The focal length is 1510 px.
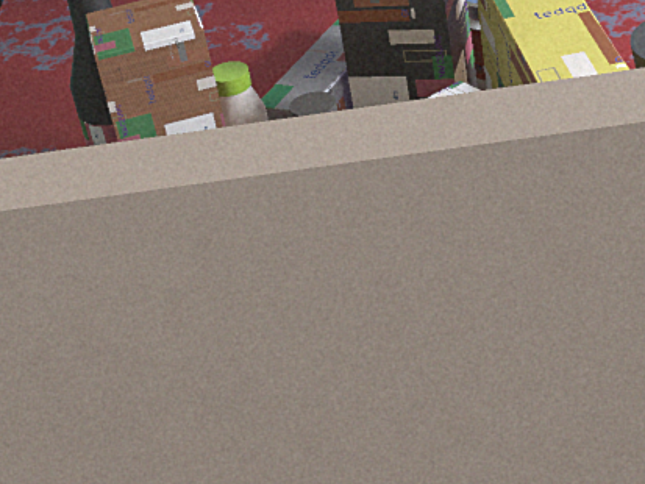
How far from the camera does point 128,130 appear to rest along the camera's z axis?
102.4 centimetres

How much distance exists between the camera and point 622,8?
4.476 ft

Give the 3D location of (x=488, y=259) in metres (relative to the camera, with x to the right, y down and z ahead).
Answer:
(0.033, 0.004, 0.302)

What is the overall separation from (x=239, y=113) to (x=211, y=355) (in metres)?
0.823

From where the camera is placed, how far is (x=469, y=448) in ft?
1.087

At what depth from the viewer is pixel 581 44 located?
0.938 metres

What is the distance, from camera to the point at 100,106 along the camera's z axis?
1.095 meters

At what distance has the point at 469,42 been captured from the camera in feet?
3.728

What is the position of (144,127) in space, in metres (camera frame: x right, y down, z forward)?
(-0.121, -0.078, 1.026)

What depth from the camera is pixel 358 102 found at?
1.117 m

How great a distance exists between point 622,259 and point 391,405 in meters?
0.059

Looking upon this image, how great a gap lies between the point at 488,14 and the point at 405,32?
0.212ft

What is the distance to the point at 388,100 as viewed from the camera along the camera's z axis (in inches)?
43.69

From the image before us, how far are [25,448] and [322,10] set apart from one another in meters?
1.161

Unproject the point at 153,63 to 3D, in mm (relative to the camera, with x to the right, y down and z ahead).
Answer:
(-112, -119, 1002)

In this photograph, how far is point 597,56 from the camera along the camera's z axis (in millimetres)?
923
